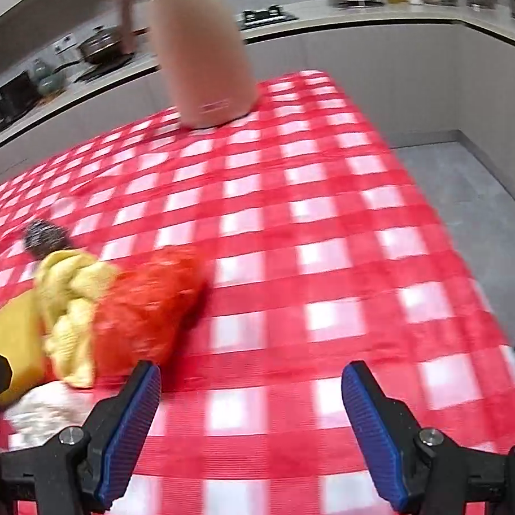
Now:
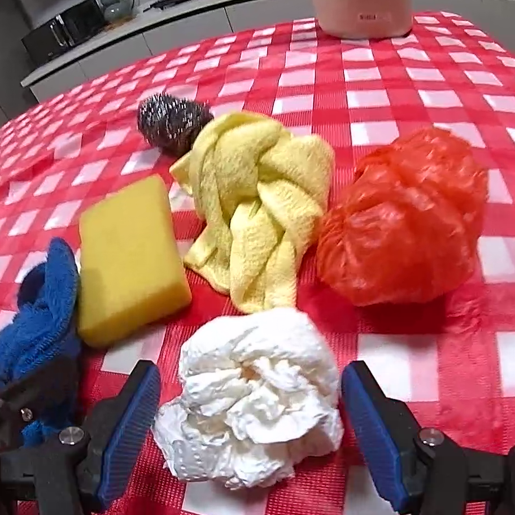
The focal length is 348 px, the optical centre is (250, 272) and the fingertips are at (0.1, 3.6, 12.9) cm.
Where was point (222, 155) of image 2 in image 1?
[47, 285]
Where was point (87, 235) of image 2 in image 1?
out of view
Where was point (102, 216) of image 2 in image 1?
[0, 320]
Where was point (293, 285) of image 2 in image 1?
[91, 364]
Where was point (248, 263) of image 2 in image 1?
[65, 352]
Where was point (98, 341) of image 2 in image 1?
out of view
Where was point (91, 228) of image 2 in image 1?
out of view
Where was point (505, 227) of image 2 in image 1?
[243, 304]
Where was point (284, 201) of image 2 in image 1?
[81, 312]
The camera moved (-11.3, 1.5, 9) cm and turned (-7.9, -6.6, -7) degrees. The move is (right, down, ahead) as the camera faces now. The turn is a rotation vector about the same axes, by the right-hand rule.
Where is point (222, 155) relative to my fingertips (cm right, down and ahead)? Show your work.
Same point in image 1: (47, 285)
Lens distortion: too large to triangulate
Depth by eye ≈ 15.9 cm
Right of the camera ≈ -1.3 cm
Down from the camera ≈ -5.6 cm
From the fingertips = (right, down, depth) − fingertips = (-1.3, -5.6, 15.9) − (0.1, 3.6, 12.9) = (-1.4, -9.2, 3.0) cm
Would closing now pinch that exact spot? no
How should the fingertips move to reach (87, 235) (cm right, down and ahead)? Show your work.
Same point in image 1: out of view, so can't triangulate
Depth by eye ≈ 19.4 cm
Right of the camera ≈ -9.9 cm
Down from the camera ≈ -2.3 cm
From the fingertips = (right, down, depth) − fingertips = (-9.9, -2.3, 19.4) − (0.1, 3.6, 12.9) = (-10.0, -5.9, 6.5) cm
Would closing now pinch that exact spot? no
